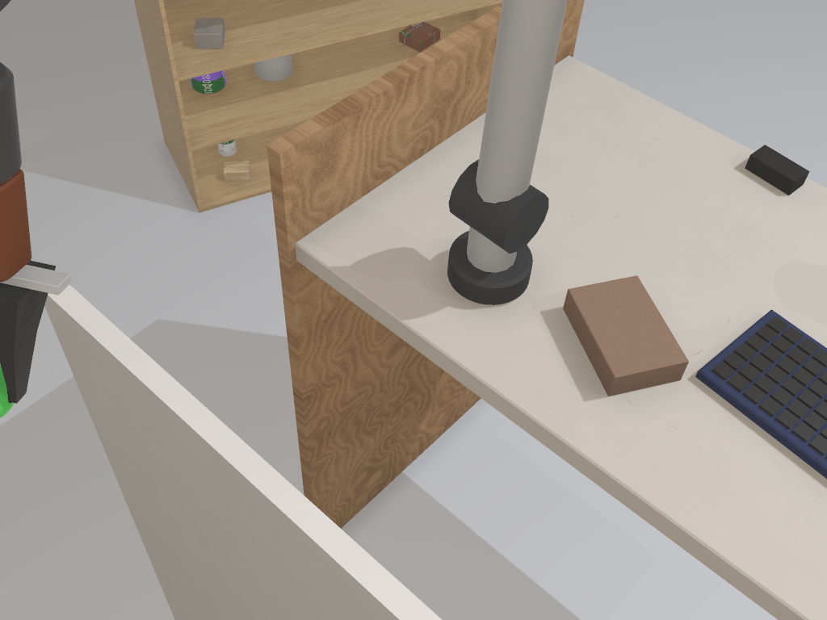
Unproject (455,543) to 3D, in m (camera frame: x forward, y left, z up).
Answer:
(1.638, -0.076, -0.422)

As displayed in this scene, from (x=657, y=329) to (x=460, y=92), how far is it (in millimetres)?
401

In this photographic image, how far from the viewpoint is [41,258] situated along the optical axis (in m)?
2.048

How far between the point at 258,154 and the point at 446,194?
1.297 metres

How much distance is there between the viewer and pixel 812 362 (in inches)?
36.64

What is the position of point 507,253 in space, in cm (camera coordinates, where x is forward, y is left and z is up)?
(95.3, -9.9, 5.9)

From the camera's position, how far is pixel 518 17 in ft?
2.457

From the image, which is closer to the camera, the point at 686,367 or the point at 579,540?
the point at 686,367

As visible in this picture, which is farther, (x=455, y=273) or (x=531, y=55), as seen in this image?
(x=455, y=273)

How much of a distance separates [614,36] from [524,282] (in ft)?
6.467

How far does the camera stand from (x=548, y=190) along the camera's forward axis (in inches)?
43.73

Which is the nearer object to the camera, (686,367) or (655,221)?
(686,367)

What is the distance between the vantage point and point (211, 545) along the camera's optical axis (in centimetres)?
89.9

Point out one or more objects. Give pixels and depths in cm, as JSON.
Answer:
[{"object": "box", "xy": [624, 335], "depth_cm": 92.3}]

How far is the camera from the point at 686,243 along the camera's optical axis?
106.0 centimetres

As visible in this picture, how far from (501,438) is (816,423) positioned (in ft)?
3.087

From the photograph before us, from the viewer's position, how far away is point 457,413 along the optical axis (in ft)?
5.866

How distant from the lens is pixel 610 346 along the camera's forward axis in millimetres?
912
